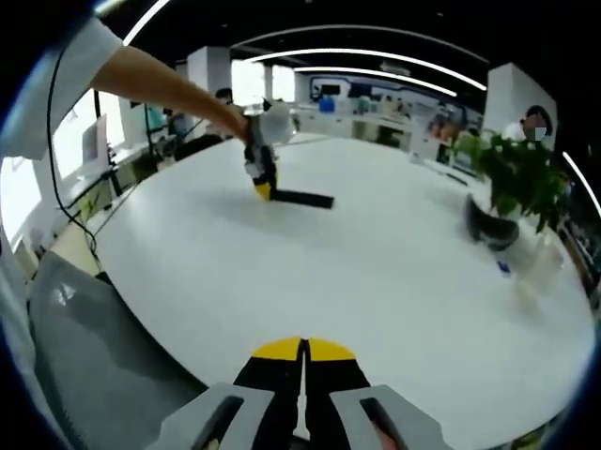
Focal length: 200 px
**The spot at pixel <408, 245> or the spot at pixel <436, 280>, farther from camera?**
The spot at pixel <408, 245>.

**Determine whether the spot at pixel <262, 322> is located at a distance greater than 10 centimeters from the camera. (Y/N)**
Y.

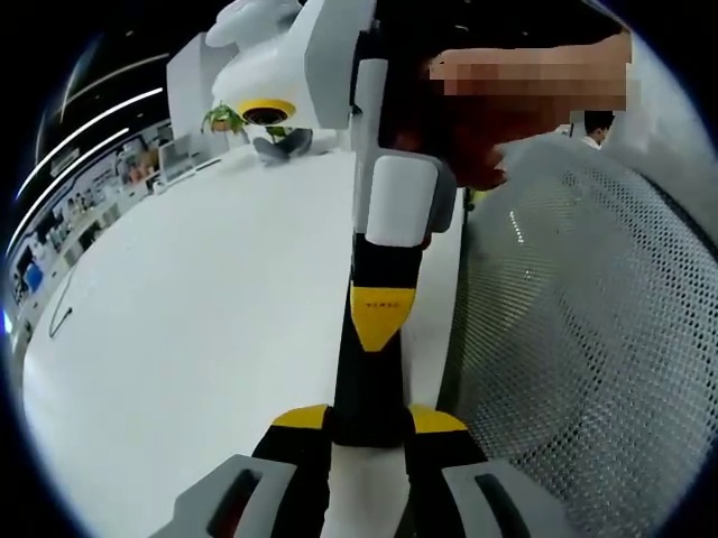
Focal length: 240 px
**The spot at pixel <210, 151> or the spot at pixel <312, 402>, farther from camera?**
The spot at pixel <210, 151>.

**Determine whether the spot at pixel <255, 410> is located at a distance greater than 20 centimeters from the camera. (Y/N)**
N.

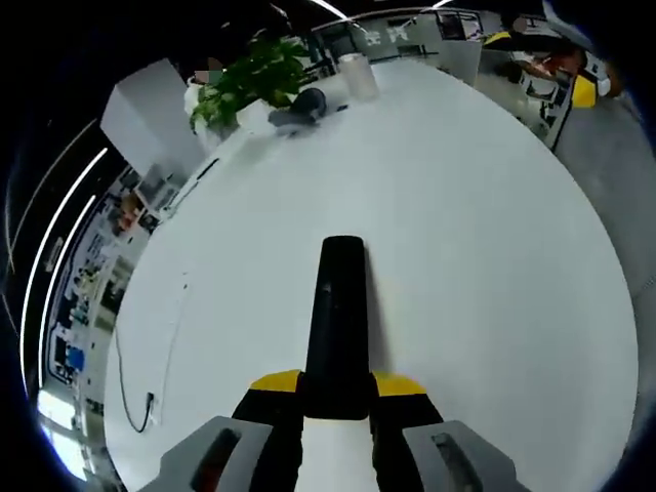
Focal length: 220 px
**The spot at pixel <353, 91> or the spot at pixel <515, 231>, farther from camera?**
The spot at pixel <353, 91>.

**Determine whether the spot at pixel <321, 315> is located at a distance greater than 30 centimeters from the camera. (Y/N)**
N.

